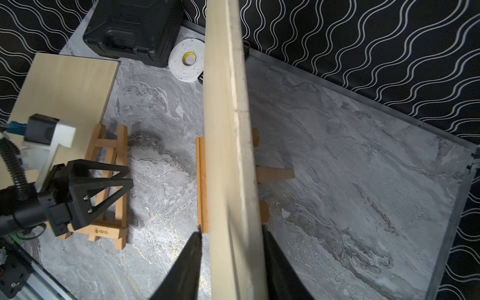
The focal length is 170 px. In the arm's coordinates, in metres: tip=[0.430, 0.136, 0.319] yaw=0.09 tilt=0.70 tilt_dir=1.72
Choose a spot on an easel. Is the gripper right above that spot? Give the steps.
Easel: pixel (102, 228)
Where the gripper would land: (233, 242)
Error right in the image: about -0.296 m
Error up in the image: about -0.050 m (as if seen from straight overhead; perspective puts the point's pixel above the landing spot)
Image right, in the arm's axes = (cos(yaw), sin(yaw)) = (cos(0.09), sin(0.09)) = (0.996, 0.090)
Image up, in the arm's axes = (-sin(yaw), cos(yaw)) = (-0.090, 0.996)
Move = error right * image right + error up * image up = -0.296 * (0.996, 0.090) + (-0.050) * (-0.090, 0.996) = (-0.290, -0.076) m
Goal = tip + move = (0.430, 0.136) + (-0.290, -0.076) = (0.140, 0.060) m
Length of the move = sqrt((-0.290)^2 + (-0.076)^2) = 0.300 m
Lined up (within 0.02 m)? 0.300 >= 0.02, so no
